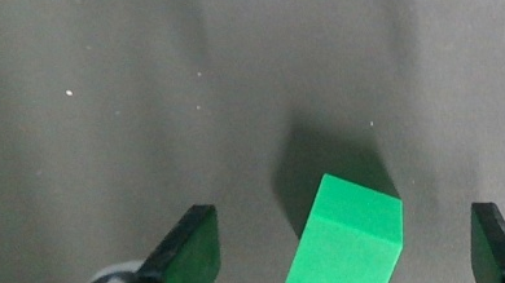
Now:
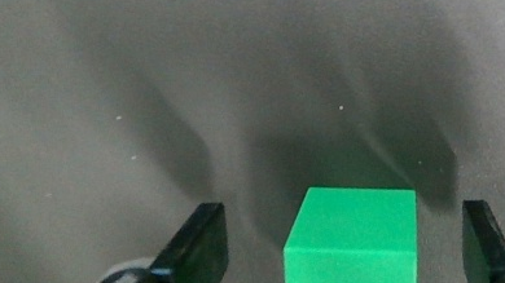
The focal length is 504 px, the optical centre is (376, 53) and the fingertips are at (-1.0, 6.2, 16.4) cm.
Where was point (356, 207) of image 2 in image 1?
[363, 200]
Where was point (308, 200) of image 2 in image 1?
[324, 185]
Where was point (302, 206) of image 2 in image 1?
[319, 188]
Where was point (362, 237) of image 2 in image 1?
[364, 224]
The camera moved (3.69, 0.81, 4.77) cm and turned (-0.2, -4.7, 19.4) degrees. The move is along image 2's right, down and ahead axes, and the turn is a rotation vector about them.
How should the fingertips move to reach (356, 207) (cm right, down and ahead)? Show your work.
Same point in image 1: (363, 200)
Lens distortion: small
Corrected for the turn = (363, 200) rotated by (0.2, 4.7, -19.4) degrees = (453, 188)
Shift in x = 453 - 356 = 97 px
Pixels from centre = 453 - 376 = 77 px
Depth = (focal length × move right - pixels from centre × move ahead) / shift = (504 × 3.69 - 77 × 4.77) / 97 = (1859.76 - 367.29) / 97 = 1492.47 / 97 = 15.4 cm
Right of the camera = (x - centre x) × depth / focal length = (356 - 376) × 15.4 / 504 = -0.6 cm
Down from the camera = (y - centre y) × depth / focal length = (207 - 53) × 15.4 / 504 = 4.7 cm
Offset = (right, down, depth) - fingertips = (-0.6, 4.7, 15.4) - (-1.0, 6.2, 16.4) = (0.4, -1.5, -1.0) cm
Is that point where the fingertips would close? maybe
